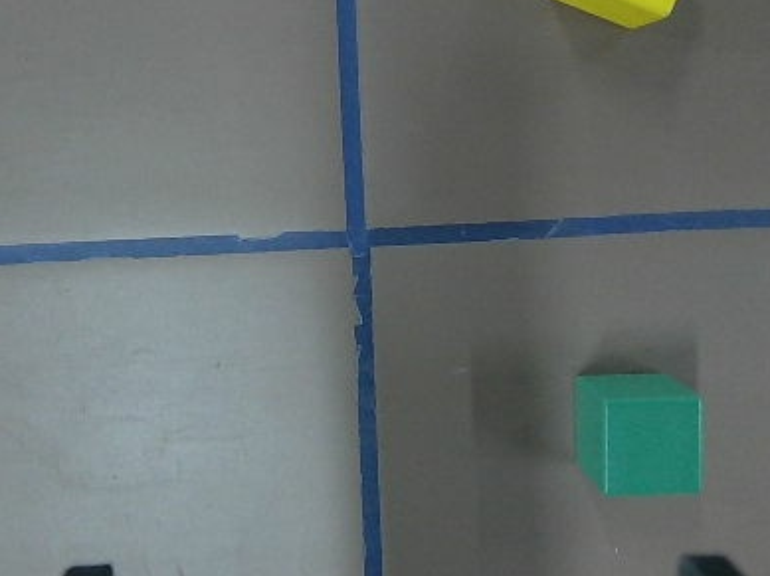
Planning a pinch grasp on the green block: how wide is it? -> 6.2 centimeters or so.
